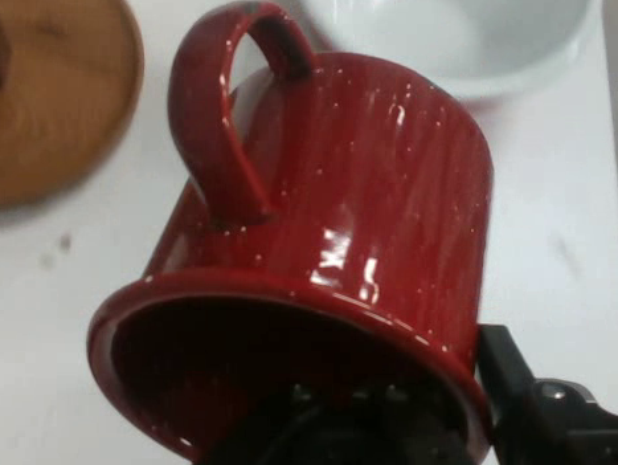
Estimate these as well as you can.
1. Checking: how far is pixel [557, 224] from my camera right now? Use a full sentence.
Relative to the camera, pixel [557, 224] sits at a depth of 42.0 cm.
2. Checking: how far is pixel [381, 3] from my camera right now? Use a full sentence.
Relative to the camera, pixel [381, 3] sits at a depth of 44.8 cm.
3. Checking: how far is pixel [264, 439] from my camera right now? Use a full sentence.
Relative to the camera, pixel [264, 439] sits at a depth of 12.7 cm.
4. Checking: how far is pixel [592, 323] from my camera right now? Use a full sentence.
Relative to the camera, pixel [592, 323] sits at a depth of 40.4 cm.
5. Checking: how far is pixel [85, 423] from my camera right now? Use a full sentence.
Relative to the camera, pixel [85, 423] sits at a depth of 35.8 cm.
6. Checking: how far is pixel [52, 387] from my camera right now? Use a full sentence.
Relative to the camera, pixel [52, 387] sits at a depth of 36.2 cm.
